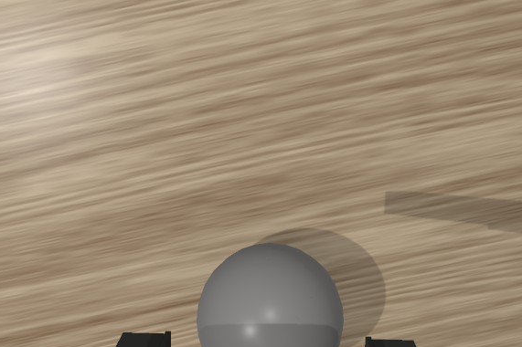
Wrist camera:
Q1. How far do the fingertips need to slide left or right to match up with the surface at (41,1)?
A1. 11.0 centimeters to the left

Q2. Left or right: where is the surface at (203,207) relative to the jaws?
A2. left

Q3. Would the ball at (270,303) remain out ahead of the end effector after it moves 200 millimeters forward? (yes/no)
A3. no

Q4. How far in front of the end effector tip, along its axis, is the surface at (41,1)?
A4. about 15.3 centimeters

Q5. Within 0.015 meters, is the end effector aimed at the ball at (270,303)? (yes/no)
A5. no

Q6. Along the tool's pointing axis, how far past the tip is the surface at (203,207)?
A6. about 15.2 centimeters

